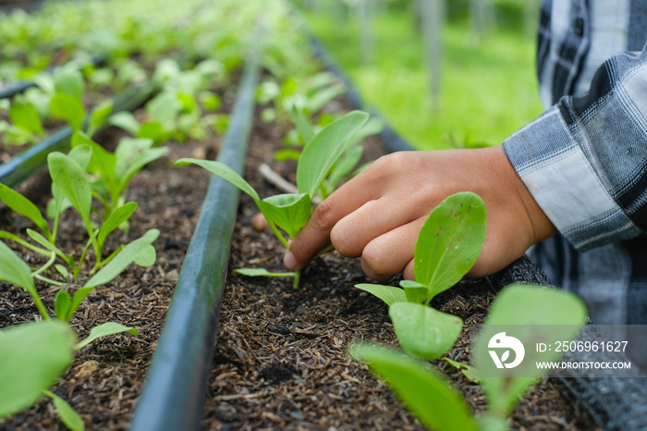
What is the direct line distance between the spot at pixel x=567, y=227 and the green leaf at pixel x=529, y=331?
Somewhere around 6.2in.

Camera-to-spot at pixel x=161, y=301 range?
Close to 17.8in.

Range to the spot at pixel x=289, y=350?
It's roughly 15.8in from the lens.

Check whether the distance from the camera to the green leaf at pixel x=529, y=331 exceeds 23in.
No

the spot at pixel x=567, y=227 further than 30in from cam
No

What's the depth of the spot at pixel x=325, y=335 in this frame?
Depth: 16.3in.

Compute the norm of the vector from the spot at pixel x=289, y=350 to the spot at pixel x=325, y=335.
Best guess: 1.0in.

